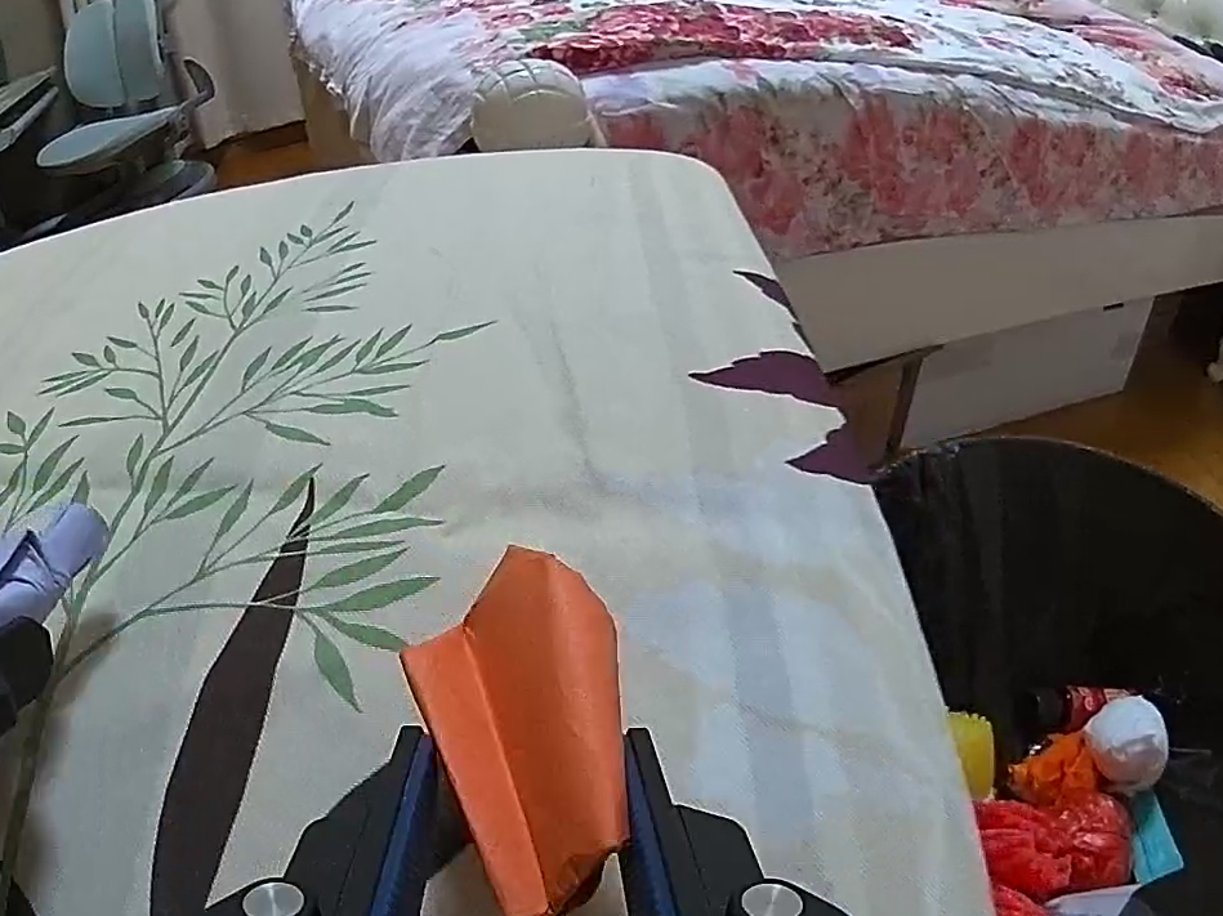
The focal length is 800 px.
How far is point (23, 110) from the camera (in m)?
1.68
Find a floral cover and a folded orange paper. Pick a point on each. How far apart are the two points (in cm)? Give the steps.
Floral cover: at (782, 63), depth ≈ 62.8 cm
Folded orange paper: at (525, 719), depth ≈ 10.9 cm
Gap in the image plane ≈ 55.4 cm
Depth gap = 62.8 - 10.9 = 51.9 cm
Total distance = √(gap in the image plane² + depth gap²) = √(55.4² + 51.9²) = 75.9 cm
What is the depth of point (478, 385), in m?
0.23
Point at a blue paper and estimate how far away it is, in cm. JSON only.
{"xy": [8, 576], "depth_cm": 14.9}
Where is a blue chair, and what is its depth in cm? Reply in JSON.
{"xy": [126, 74], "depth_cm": 187.5}
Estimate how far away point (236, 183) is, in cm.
227.5
